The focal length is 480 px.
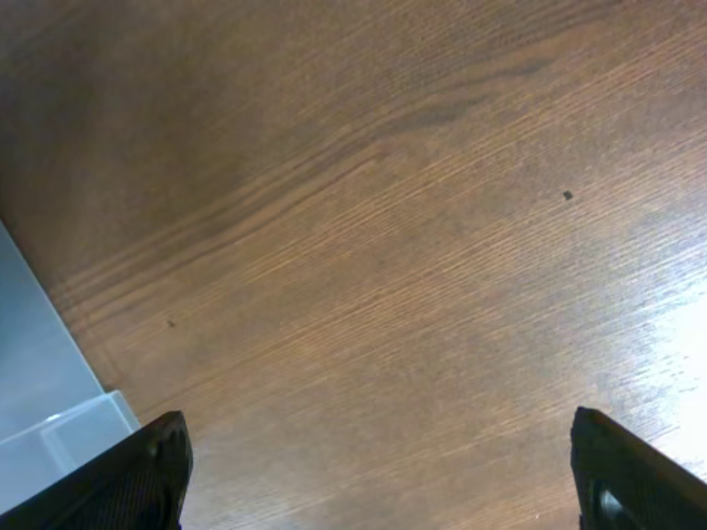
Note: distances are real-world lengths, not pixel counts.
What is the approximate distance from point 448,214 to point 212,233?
147 millimetres

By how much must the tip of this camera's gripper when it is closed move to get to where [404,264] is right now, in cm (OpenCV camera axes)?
(2.7, -3.5, 19.0)

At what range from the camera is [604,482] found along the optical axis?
0.078m

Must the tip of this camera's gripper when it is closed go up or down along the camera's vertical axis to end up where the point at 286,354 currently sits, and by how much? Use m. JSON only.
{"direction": "down", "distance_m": 0.022}

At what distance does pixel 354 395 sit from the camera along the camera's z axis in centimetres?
30.3

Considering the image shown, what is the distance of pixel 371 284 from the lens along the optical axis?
290 millimetres

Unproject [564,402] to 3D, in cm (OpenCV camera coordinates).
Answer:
(12.5, 8.1, 27.7)

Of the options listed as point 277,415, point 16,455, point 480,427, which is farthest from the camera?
point 16,455

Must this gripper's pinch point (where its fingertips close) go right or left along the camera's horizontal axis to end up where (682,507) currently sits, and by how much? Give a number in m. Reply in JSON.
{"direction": "right", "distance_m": 0.039}

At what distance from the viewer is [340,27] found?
27.3 centimetres

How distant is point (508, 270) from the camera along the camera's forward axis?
27.3 cm

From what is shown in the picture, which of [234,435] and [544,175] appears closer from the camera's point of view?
[544,175]

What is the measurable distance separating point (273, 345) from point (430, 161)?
15.1 centimetres

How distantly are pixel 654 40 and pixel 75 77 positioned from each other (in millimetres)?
342

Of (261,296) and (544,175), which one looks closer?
(544,175)

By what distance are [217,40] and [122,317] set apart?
0.622ft

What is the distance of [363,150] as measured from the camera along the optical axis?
0.280 metres

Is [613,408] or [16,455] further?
[16,455]

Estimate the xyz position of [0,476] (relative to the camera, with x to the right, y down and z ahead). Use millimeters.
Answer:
(-265, 159, 366)

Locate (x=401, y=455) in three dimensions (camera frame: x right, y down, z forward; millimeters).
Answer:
(31, 121, 302)

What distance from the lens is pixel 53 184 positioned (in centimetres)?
32.3

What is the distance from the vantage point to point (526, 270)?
0.271 m

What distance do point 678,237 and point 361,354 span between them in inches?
7.53

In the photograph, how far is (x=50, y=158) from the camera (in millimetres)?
321

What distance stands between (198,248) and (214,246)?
1.1 centimetres

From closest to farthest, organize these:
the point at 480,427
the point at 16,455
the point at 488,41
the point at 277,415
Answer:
the point at 488,41 → the point at 480,427 → the point at 277,415 → the point at 16,455

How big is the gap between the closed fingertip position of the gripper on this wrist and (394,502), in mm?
245
